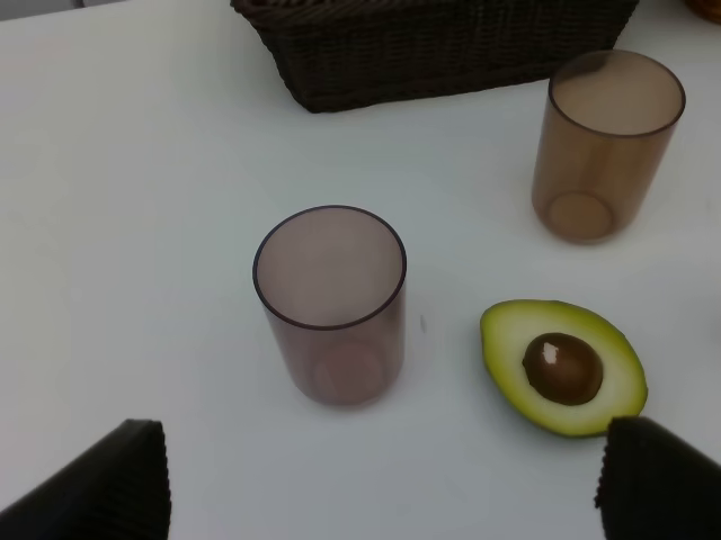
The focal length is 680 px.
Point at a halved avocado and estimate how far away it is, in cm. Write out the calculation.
Pixel: (562, 367)
Edges: (488, 368), (642, 368)
Size in pixels = 642 - 488 = 154 px
Real size ≈ 7.6 cm
Depth = focal length * real size / size in pixels = 680 * 7.6 / 154 = 33.6 cm
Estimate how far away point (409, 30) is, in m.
0.462
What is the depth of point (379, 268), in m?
0.361
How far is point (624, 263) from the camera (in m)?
0.428
